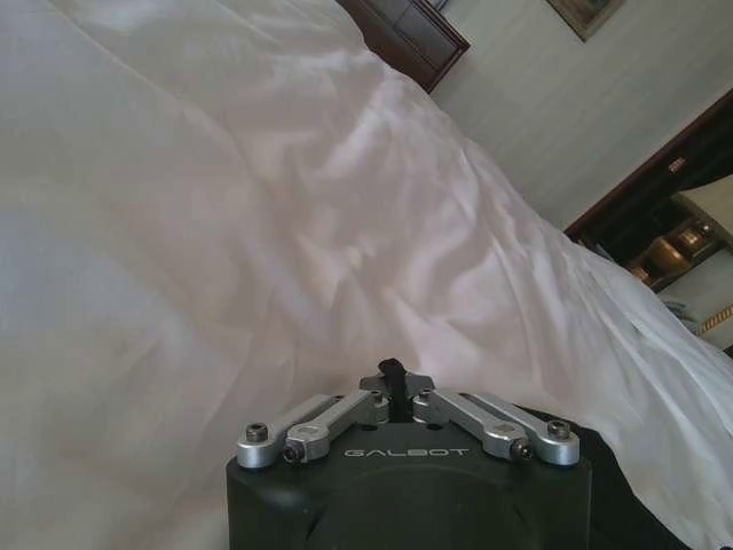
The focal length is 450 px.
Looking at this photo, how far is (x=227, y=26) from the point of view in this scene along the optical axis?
1.210ft

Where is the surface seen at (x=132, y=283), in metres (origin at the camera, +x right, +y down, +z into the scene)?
(-0.075, 0.001, 0.142)

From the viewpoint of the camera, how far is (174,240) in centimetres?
16.8

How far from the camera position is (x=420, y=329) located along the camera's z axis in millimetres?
280

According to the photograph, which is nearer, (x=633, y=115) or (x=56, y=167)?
(x=56, y=167)

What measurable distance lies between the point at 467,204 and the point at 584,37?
297.0 cm

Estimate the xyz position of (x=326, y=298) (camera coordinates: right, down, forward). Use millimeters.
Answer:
(-21, 9, 228)

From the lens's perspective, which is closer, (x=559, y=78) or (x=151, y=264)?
(x=151, y=264)

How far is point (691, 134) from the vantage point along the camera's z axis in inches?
117.42

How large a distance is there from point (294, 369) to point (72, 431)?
0.084 m

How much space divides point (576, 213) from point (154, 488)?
372.8cm

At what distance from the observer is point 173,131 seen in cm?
21.3

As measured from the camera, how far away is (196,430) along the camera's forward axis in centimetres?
12.8

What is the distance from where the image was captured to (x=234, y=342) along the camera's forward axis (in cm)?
16.0

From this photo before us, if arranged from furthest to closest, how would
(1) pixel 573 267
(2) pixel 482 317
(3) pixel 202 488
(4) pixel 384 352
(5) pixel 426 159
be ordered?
(1) pixel 573 267
(5) pixel 426 159
(2) pixel 482 317
(4) pixel 384 352
(3) pixel 202 488

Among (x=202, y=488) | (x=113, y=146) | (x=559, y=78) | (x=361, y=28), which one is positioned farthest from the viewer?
(x=559, y=78)

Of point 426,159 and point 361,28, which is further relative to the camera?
point 361,28

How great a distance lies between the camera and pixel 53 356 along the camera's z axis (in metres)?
0.111

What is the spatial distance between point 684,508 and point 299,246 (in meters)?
0.393

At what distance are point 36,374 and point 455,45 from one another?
2802 millimetres

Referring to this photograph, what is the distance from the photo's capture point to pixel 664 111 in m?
3.025

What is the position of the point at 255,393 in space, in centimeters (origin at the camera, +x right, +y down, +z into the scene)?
(-3.8, 3.9, 15.4)

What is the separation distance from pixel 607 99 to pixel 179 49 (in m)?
3.415
